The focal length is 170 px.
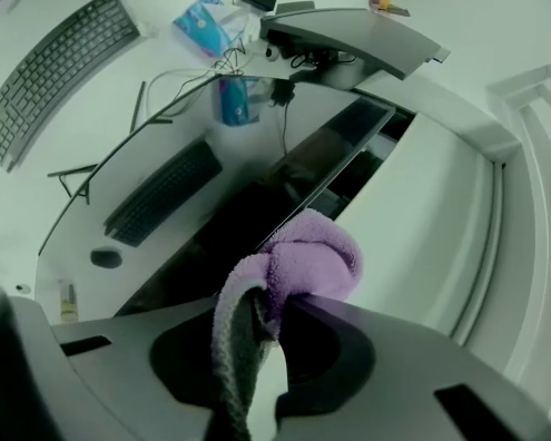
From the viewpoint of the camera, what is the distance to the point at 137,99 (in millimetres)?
273

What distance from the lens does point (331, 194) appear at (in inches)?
26.56

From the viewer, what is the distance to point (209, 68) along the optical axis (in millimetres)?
329

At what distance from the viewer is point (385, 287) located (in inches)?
18.37

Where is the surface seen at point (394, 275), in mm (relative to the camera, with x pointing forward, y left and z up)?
(475, -380, -181)

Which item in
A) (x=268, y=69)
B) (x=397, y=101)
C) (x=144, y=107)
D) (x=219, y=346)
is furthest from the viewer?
(x=397, y=101)

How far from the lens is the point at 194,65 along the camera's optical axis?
0.30 m

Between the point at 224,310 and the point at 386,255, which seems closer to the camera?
the point at 224,310

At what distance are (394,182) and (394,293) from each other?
41.8 centimetres

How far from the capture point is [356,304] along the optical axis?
0.46 metres

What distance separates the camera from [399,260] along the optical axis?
489 millimetres

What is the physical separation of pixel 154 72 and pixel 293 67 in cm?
47.4

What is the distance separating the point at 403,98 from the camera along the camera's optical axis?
77.0 centimetres

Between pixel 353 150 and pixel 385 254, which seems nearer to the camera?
pixel 353 150

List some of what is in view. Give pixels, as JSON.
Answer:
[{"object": "cloth", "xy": [308, 253]}]

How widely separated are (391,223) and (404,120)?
31.88 inches

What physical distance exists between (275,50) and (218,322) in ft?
2.29

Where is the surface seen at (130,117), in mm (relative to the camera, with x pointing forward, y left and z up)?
(286, 352, 246)
